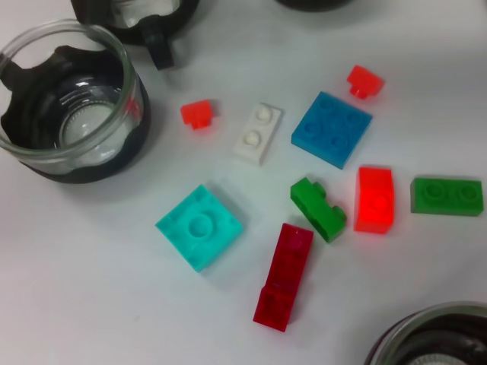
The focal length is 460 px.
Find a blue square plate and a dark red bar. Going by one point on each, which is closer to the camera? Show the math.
Blue square plate: at (332, 128), depth ≈ 23.9 cm
Dark red bar: at (283, 276), depth ≈ 21.5 cm
Comparison: 21.5 < 23.9
Closer: dark red bar
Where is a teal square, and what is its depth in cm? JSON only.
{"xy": [199, 226], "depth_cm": 22.8}
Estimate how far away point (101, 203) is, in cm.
24.8
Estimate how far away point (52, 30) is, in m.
0.229
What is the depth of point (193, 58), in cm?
27.4
